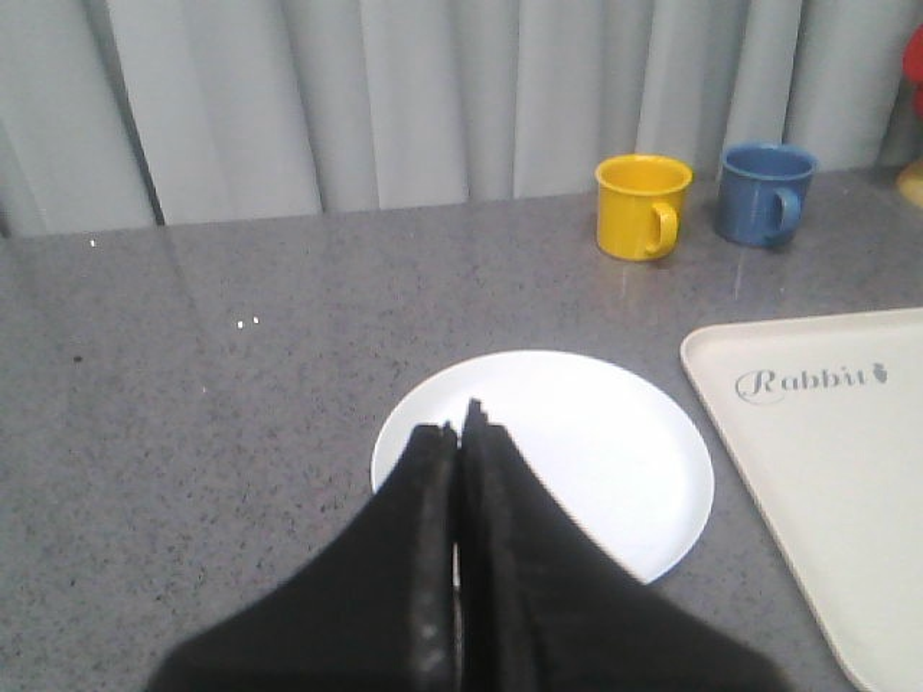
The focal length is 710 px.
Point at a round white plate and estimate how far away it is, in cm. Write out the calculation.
Position in the image: (620, 454)
Edge pixels: (405, 396), (711, 501)
Span in pixels = √((711 − 405)² + (501 − 396)²) = 324 px
True span ≈ 18.3 cm
Distance = focal length × true span / span in pixels = 710 × 18.3 / 324 = 40.1 cm
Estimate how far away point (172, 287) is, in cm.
59.7
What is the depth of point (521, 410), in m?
0.448
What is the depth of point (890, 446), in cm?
40.2
